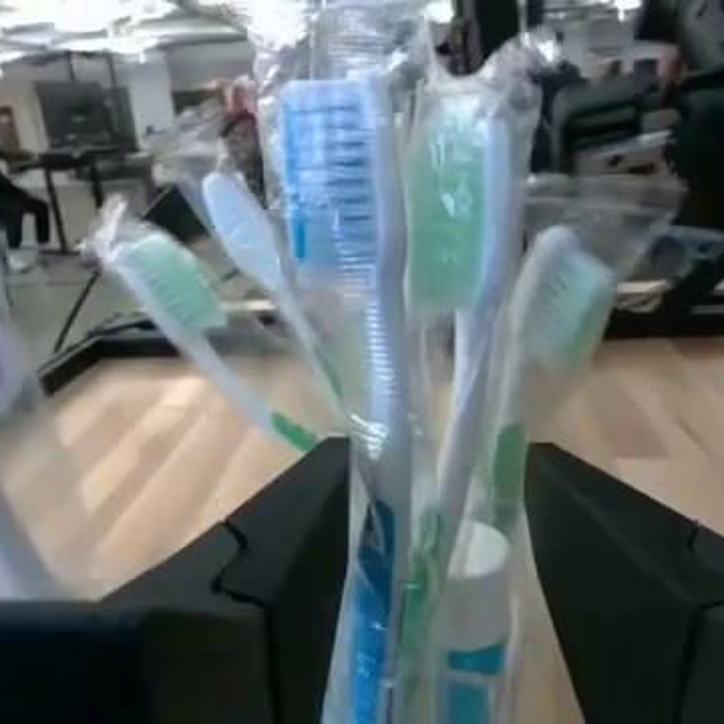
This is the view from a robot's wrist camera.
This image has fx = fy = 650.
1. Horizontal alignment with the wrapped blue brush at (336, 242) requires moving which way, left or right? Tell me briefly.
Left, judging by the image.
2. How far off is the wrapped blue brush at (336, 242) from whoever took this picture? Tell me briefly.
Approximately 9.6 centimetres.
